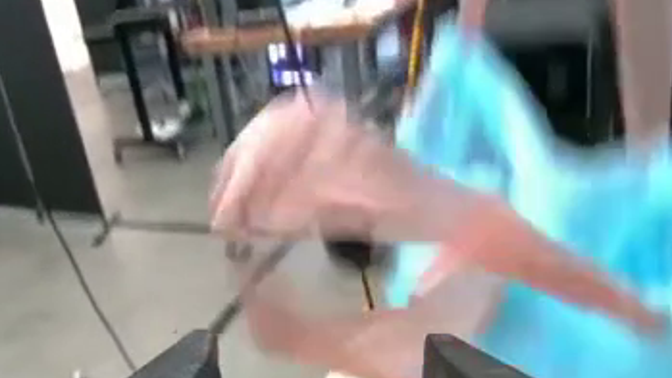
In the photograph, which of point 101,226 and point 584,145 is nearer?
point 584,145

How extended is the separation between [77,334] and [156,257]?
63.6cm

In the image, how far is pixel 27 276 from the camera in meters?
2.961

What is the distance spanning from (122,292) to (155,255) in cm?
33.3

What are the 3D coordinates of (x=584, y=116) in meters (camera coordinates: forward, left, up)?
(0.260, -0.097, 0.027)

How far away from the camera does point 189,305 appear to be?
2.541m

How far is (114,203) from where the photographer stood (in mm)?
3671

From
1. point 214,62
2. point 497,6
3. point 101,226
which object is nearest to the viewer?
point 497,6

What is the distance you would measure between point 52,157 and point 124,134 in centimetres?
110.3

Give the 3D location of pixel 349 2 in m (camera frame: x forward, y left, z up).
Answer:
(2.444, -0.040, 0.692)

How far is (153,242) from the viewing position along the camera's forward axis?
10.333 feet

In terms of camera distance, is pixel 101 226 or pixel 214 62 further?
pixel 101 226

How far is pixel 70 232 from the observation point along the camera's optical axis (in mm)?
3376

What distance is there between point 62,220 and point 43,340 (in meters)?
1.244

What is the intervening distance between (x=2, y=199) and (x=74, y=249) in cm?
76.3

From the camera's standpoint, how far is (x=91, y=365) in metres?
2.220

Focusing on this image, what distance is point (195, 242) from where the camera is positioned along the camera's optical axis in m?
3.094

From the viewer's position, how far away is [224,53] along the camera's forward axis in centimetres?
249.2

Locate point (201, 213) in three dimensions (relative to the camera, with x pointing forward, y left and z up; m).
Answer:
(3.417, 0.755, -0.136)

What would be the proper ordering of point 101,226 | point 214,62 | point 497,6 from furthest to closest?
point 101,226, point 214,62, point 497,6

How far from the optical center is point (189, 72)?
4.673 meters

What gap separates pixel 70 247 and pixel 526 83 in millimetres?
3274
